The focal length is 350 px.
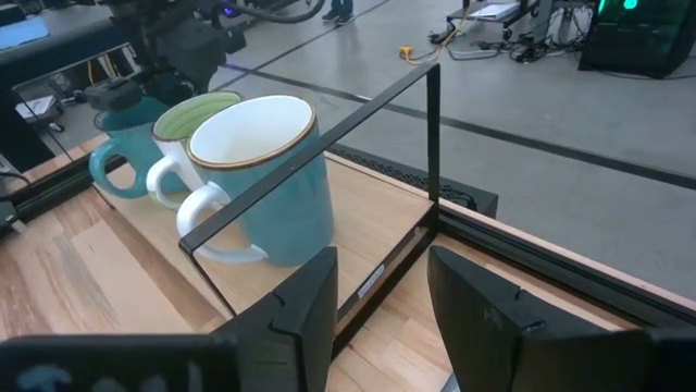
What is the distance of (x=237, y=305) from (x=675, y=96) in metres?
2.579

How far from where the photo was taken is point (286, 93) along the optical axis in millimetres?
2773

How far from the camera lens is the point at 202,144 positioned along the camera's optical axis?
0.834 feet

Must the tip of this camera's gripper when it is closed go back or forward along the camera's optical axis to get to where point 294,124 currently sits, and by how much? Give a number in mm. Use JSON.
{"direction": "forward", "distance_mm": 149}

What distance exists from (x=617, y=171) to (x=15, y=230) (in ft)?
6.545

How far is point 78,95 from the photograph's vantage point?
3.293m

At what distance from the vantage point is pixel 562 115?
194.6 cm

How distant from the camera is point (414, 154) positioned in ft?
6.202

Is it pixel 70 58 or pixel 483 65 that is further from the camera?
pixel 483 65

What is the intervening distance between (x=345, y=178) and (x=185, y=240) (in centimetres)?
24.8

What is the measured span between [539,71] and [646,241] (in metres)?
1.506

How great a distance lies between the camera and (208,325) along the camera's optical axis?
1.092 feet

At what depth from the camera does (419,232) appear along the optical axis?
340 mm

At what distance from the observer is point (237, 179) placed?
0.759ft

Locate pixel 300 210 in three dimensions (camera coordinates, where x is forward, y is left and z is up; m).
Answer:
(0.268, 0.038, -0.010)

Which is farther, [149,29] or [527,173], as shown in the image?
[527,173]

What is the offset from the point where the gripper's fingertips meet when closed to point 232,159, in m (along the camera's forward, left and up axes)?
(0.137, 0.093, 0.046)

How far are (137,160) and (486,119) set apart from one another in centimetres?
199.1

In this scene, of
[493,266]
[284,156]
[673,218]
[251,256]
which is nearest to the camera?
[284,156]

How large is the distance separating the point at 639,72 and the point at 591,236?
4.829 feet

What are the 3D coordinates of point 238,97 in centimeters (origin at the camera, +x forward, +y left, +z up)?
(35.0, 11.2, 10.1)

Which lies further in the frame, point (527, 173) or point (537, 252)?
point (527, 173)

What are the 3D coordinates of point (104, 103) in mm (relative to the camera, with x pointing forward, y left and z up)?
(347, 245, 94)

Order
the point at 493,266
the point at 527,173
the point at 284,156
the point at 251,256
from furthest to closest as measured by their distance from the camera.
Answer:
the point at 527,173 > the point at 493,266 > the point at 251,256 > the point at 284,156

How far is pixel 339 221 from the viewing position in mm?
338

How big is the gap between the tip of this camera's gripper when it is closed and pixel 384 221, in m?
0.221

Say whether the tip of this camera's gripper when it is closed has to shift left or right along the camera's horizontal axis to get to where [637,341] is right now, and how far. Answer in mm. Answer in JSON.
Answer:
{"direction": "right", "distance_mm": 20}
